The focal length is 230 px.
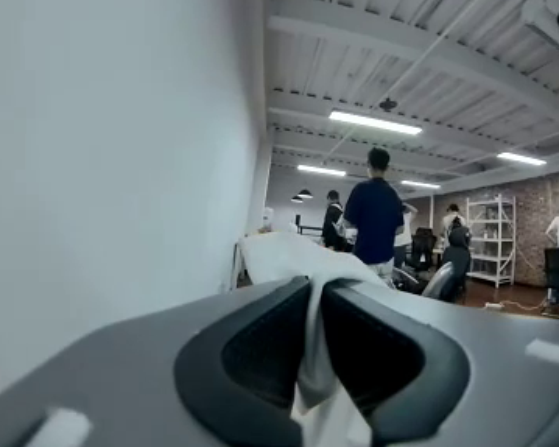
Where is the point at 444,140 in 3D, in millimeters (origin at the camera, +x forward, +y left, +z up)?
(3218, -2791, 1292)

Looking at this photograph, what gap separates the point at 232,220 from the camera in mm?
2881

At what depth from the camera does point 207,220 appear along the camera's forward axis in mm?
1797

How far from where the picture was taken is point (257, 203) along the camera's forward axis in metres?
4.47

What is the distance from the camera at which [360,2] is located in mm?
1327

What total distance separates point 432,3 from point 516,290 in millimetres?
5247

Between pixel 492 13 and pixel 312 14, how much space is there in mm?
1604

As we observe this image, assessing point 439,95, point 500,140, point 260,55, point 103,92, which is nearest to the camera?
point 103,92

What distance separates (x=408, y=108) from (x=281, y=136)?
8.278 feet

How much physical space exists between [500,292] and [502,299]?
0.60m

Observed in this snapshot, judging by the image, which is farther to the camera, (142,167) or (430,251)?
(430,251)

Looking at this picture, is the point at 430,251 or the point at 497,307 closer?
the point at 497,307

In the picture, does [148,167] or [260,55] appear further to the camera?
[260,55]

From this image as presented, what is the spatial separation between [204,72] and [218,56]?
21.7 centimetres

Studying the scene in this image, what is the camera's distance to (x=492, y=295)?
3398 millimetres

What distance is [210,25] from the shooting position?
2.889 ft

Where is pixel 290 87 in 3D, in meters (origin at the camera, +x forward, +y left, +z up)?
(3.001, -0.121, 1.931)

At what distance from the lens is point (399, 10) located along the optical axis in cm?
129.6

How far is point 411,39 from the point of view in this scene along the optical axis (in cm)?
141.6

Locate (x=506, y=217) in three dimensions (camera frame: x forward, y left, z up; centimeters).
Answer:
(386.9, -494.2, -14.8)

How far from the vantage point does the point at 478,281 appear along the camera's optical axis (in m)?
4.47

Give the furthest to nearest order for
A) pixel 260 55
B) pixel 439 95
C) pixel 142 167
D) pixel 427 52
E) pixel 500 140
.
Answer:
pixel 500 140 → pixel 439 95 → pixel 260 55 → pixel 427 52 → pixel 142 167

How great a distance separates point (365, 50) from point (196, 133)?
2.03 m
